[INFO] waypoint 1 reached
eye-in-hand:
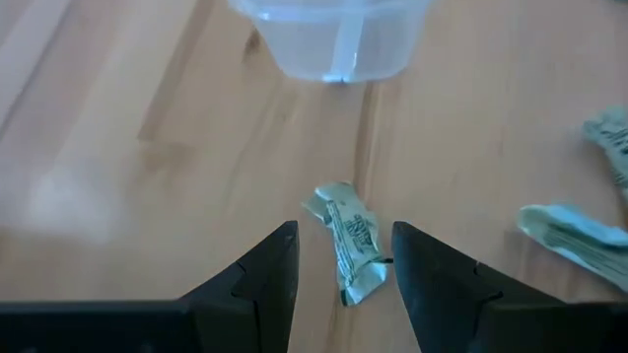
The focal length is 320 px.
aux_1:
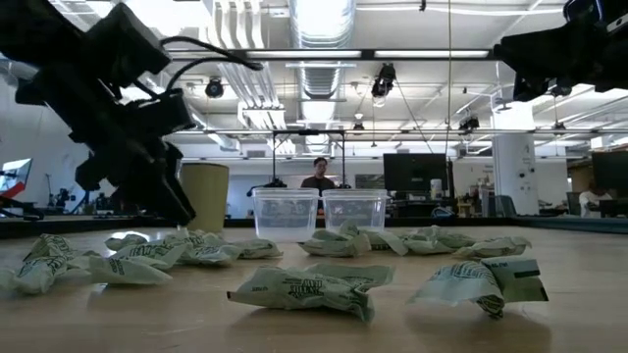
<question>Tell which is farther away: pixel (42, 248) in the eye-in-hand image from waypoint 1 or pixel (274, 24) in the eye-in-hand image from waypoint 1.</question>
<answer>Pixel (42, 248) in the eye-in-hand image from waypoint 1</answer>
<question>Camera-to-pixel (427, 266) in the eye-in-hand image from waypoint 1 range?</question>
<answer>Roughly 7.7 cm</answer>
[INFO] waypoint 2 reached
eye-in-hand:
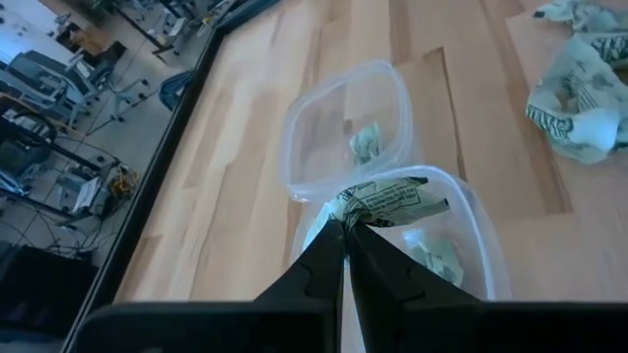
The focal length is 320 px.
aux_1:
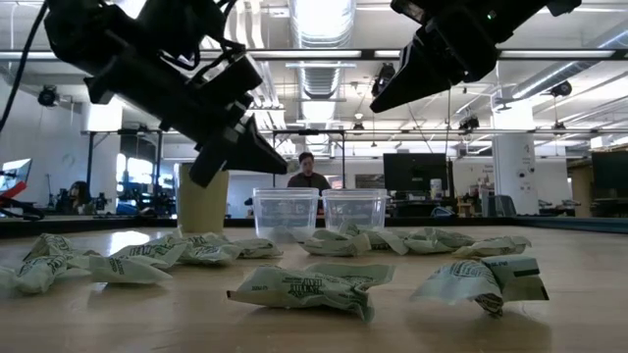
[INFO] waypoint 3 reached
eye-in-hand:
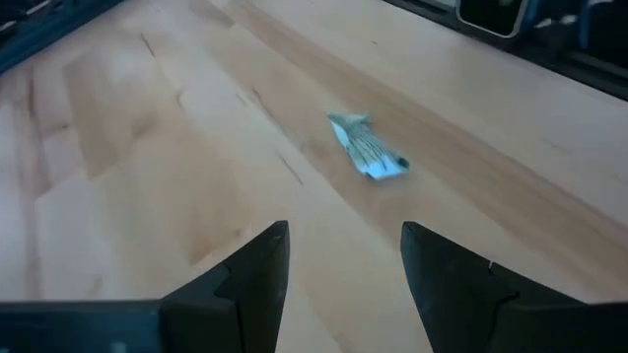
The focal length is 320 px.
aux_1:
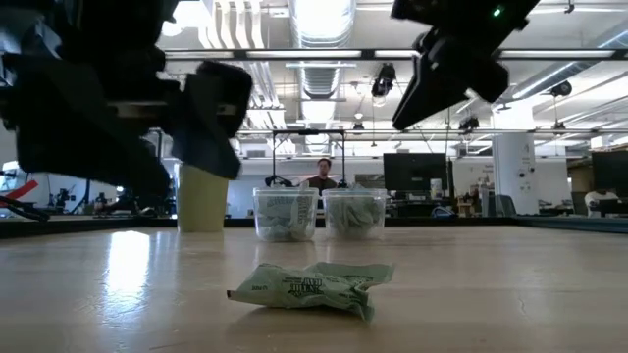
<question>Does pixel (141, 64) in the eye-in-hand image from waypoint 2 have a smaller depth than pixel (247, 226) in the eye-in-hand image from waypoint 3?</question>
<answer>No</answer>
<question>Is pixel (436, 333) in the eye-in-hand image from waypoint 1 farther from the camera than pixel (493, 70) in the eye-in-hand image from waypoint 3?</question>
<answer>No</answer>
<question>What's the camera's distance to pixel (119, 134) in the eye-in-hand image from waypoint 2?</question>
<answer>Roughly 366.4 cm</answer>
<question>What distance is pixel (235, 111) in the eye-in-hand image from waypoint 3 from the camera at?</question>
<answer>Roughly 23.9 cm</answer>
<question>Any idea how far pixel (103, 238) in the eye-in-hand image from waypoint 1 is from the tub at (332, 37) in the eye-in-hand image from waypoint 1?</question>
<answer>Roughly 13.8 cm</answer>
